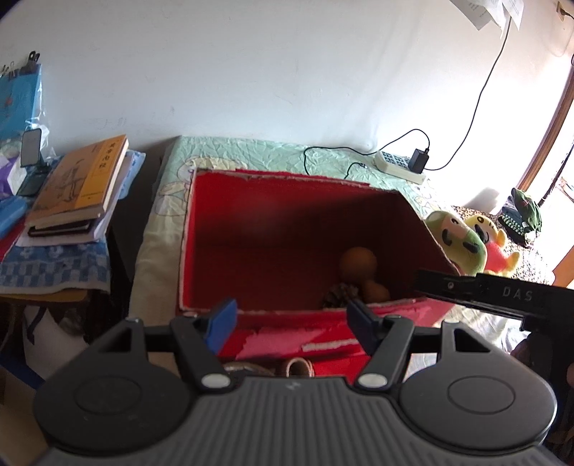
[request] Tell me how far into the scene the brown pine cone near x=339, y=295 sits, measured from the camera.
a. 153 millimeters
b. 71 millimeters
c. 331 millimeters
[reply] c
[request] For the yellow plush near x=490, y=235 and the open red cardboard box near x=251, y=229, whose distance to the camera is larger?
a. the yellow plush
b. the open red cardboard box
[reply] a
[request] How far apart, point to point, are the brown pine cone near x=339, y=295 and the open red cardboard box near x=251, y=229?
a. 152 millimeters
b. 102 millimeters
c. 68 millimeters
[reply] a
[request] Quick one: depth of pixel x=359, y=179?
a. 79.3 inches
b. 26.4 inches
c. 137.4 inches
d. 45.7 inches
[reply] b
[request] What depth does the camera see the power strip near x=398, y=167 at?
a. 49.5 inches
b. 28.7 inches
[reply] b
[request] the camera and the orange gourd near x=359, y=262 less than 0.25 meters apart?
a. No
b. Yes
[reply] a
